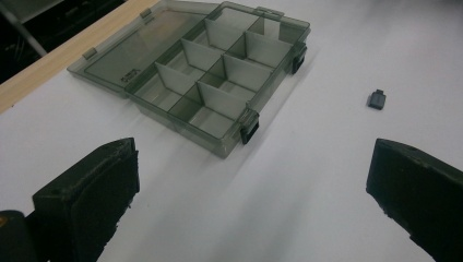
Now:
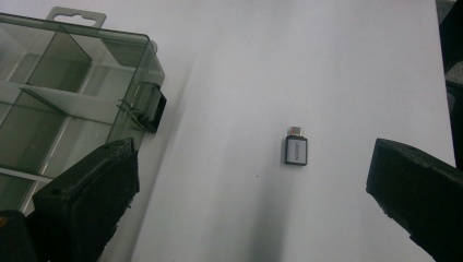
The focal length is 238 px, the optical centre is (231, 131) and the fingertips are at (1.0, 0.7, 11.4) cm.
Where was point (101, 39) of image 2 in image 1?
[279, 23]
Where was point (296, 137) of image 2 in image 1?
[379, 93]
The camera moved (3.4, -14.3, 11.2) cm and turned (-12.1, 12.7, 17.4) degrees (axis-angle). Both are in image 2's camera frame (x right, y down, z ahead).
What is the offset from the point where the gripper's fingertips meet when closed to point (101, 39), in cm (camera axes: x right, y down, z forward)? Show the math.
Match in image 1: (279, 23)
Lens distortion: small
With the camera's turn undone = (279, 23) rotated by (12.1, -12.7, -17.4) degrees = (182, -47)
Disparity in y = -47 - 39 = -86 px
Pixels from centre = -47 - 131 = -178 px
Depth = (focal length * move down - pixels from centre * move ahead) / disparity = (238 * (-14.3) - (-178) * 11.2) / (-86) = (-3403.4 - (-1993.6)) / (-86) = -1409.8 / (-86) = 16.4 cm
Right of the camera ~ -9.1 cm
Down from the camera ~ -6.4 cm
Offset = (right, down, depth) - fingertips = (-9.1, -6.4, 16.4) - (1.0, 0.7, 11.4) = (-10.1, -7.1, 5.0) cm
If I closed now, would that point be between the fingertips? no
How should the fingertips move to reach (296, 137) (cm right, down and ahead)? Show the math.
Match in image 1: (379, 93)
Lens distortion: small
With the camera's turn undone = (379, 93) rotated by (12.1, -12.7, -17.4) degrees = (298, 11)
Disparity in y = 11 - 137 = -126 px
Pixels from centre = 11 - 131 = -120 px
Depth = (focal length * move down - pixels from centre * move ahead) / disparity = (238 * (-14.3) - (-120) * 11.2) / (-126) = (-3403.4 - (-1344)) / (-126) = -2059.4 / (-126) = 16.3 cm
Right of the camera = (x - centre x) * depth / focal length = (296 - 231) * 16.3 / 238 = 4.5 cm
Down from the camera = (y - centre y) * depth / focal length = (137 - 131) * 16.3 / 238 = 0.4 cm
Offset = (right, down, depth) - fingertips = (4.5, 0.4, 16.3) - (1.0, 0.7, 11.4) = (3.5, -0.3, 4.9) cm
If I closed now, would that point be between the fingertips? no
